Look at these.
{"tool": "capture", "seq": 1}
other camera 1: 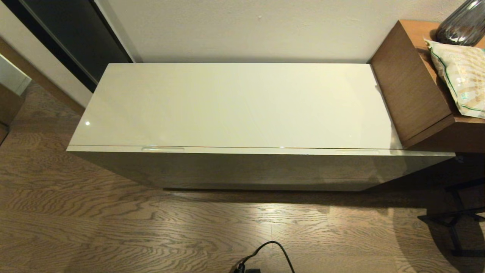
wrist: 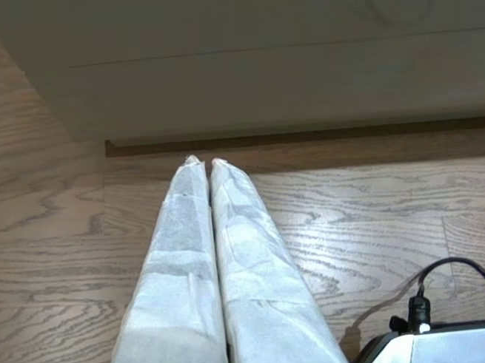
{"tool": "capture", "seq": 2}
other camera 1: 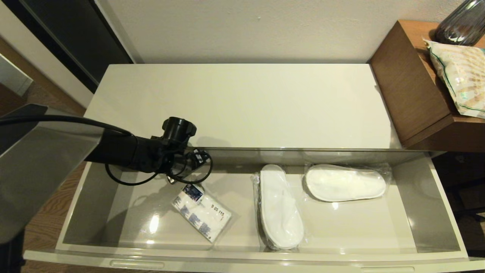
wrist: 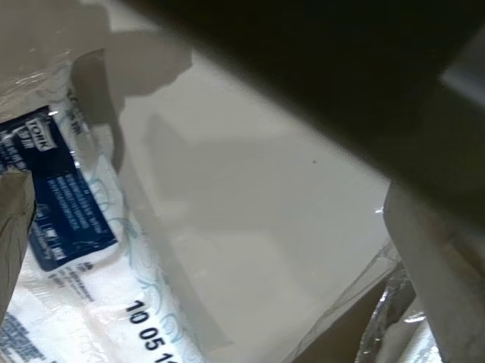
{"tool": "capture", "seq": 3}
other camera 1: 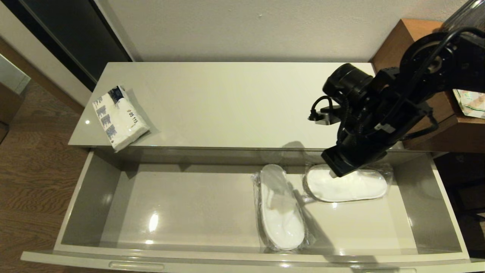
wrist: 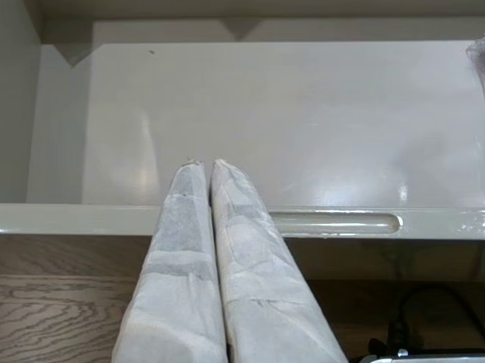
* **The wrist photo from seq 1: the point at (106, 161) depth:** 942 millimeters
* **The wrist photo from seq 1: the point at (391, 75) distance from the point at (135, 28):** 385 millimeters
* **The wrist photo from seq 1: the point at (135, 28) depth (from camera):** 550 millimeters
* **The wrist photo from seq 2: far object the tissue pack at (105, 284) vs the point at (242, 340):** the point at (242, 340)
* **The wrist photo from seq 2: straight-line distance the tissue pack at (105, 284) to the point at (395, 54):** 158 millimeters
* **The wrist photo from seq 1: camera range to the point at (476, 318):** 893 millimeters
